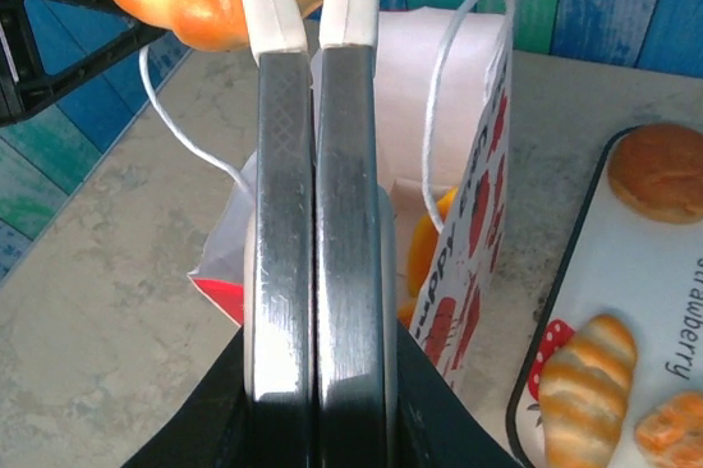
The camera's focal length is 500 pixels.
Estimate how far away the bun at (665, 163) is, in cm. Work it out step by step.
Actual span ≈ 9.0 cm
Endpoints: (665, 124), (665, 221)
Span in the image = 221 - 124 = 97 px
Depth = focal length * actual span / span in the image = 500 * 9.0 / 97 = 46.4 cm
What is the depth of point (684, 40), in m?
0.530
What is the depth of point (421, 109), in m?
0.387
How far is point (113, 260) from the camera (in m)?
0.607
